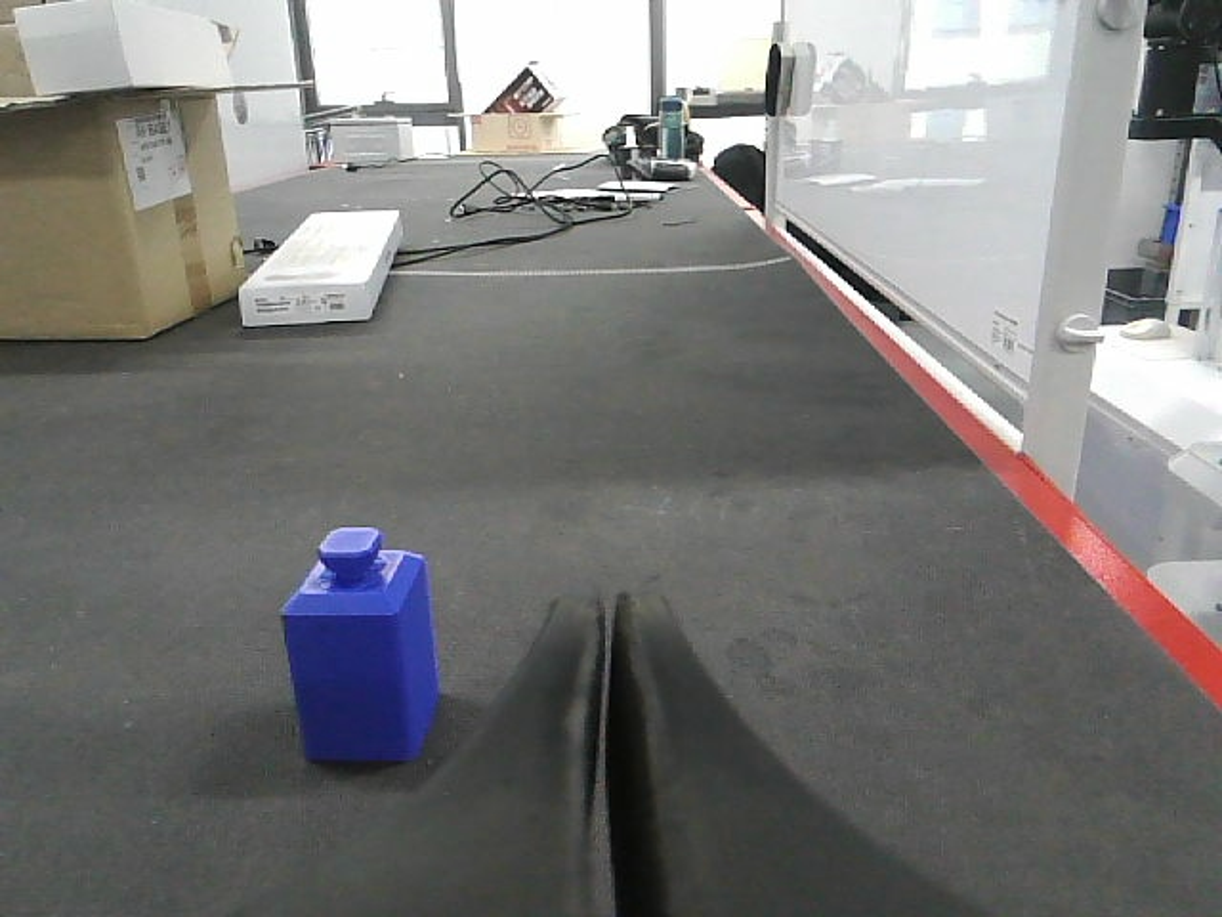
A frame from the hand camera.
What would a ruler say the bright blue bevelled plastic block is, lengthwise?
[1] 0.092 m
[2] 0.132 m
[1] 0.092 m
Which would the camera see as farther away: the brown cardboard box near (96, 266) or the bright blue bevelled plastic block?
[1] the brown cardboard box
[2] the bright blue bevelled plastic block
[1] the brown cardboard box
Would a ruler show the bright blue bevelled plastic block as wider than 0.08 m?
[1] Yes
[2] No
[2] No
